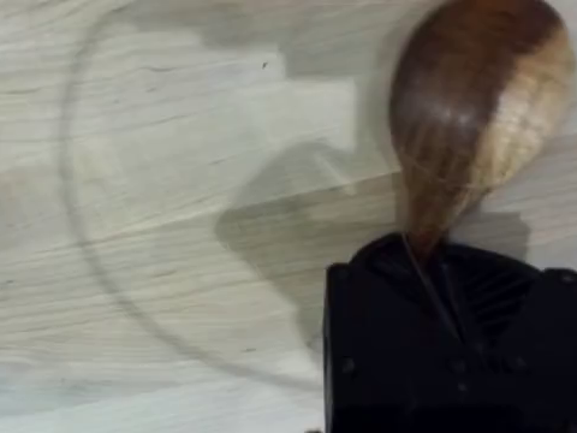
Comparing the bowl at (481, 89) and the spot at pixel (224, 165), the smaller distance from the camera belongs to the bowl at (481, 89).
Between the spot at pixel (203, 265) and the spot at pixel (366, 58), the one that comes first in depth is the spot at pixel (366, 58).
The spot at pixel (567, 130) lies at roughly 183 mm from the camera.
The spot at pixel (379, 69) appears at a camera distance of 184 mm.
The straight-line distance between the bowl at (481, 89) and the spot at pixel (366, 58) is 49 mm.
The distance from the camera to the spot at pixel (206, 101) is 197 mm.
Looking through the camera, the spot at pixel (123, 168) is about 210 mm away.
